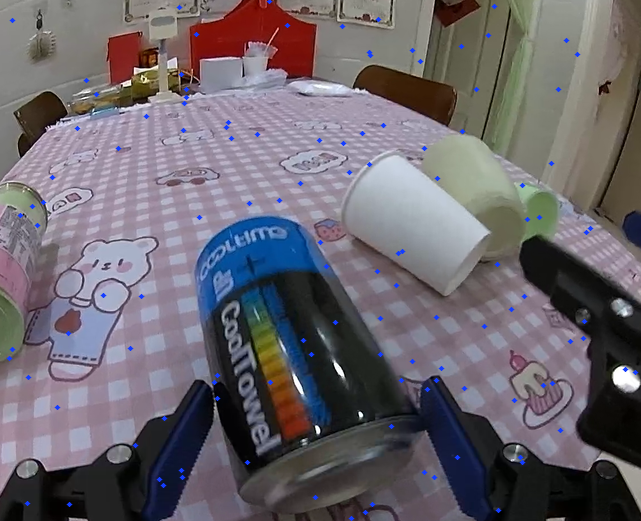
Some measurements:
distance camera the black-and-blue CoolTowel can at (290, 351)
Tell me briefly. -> Depth: 9.8 cm.
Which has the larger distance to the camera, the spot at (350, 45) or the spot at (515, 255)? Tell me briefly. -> The spot at (350, 45) is more distant.
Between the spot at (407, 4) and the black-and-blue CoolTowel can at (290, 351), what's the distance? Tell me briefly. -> Looks like 169.8 cm.
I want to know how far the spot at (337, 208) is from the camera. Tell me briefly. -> It's roughly 30.8 cm from the lens.
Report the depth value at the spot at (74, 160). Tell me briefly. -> Depth: 38.5 cm.
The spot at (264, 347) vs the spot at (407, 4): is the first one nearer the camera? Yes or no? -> Yes.
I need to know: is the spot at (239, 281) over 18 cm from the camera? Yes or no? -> No.
